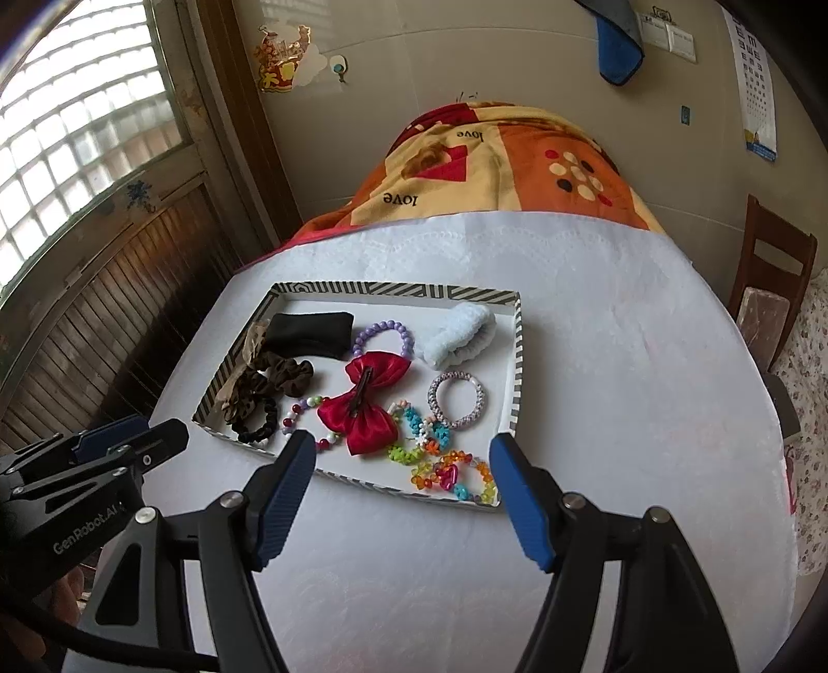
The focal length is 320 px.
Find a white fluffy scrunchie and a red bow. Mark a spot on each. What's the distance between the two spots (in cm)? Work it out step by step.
White fluffy scrunchie: at (464, 333), depth ≈ 30.7 cm
Red bow: at (366, 426), depth ≈ 28.5 cm
Gap in the image plane ≈ 12.8 cm
Depth gap = 30.7 − 28.5 = 2.2 cm
Distance = √(gap in the image plane² + depth gap²) = √(12.8² + 2.2²) = 13.0 cm
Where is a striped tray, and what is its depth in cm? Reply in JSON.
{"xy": [415, 305], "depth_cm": 38.9}
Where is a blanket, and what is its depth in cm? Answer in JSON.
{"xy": [464, 157], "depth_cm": 46.2}
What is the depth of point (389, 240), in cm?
44.0
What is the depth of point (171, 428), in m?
0.14
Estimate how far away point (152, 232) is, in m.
0.42
